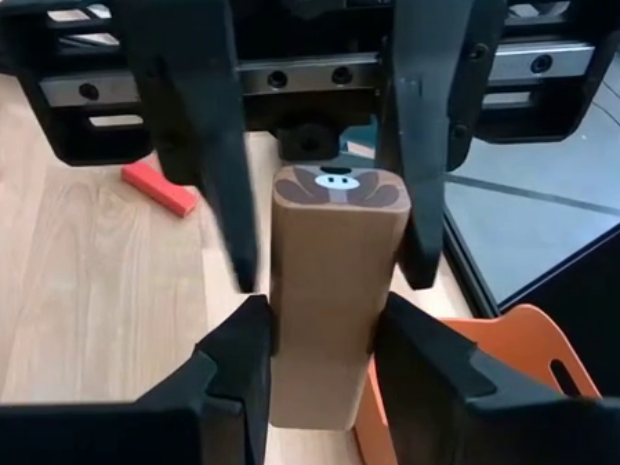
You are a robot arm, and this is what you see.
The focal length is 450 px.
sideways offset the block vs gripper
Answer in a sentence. That's 2 millimeters right.
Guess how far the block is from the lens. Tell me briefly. Approximately 92 millimeters.
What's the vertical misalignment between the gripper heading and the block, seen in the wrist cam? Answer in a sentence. That's 13 millimeters up, gripper frame.
